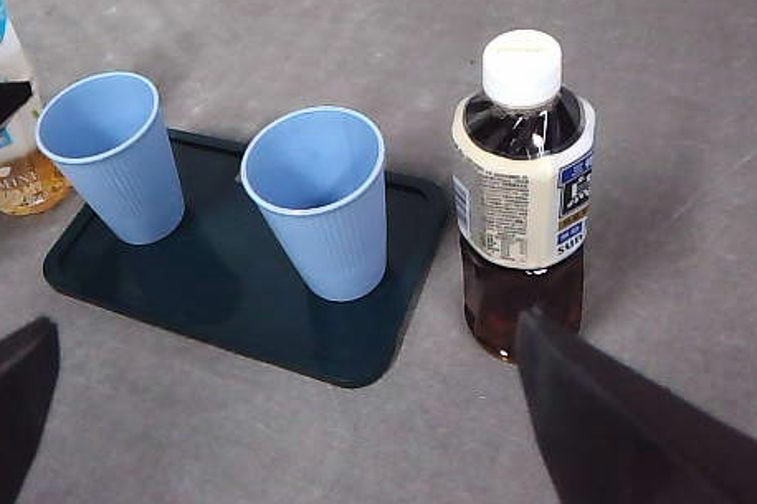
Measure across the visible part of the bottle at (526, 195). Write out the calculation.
Physical size ≈ 5.8 cm
Opposite edges: (455, 195), (589, 195)
Size in pixels = 589 - 455 = 134 px
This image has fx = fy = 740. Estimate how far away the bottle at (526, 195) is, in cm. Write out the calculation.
Distance = focal length · physical size / size in pixels = 740 · 5.8 / 134 = 32.0 cm
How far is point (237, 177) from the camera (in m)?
0.561
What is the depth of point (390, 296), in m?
0.467
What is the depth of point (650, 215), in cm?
47.3
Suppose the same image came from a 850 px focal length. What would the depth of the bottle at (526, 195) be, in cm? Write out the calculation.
Distance = focal length · physical size / size in pixels = 850 · 5.8 / 134 = 36.8 cm
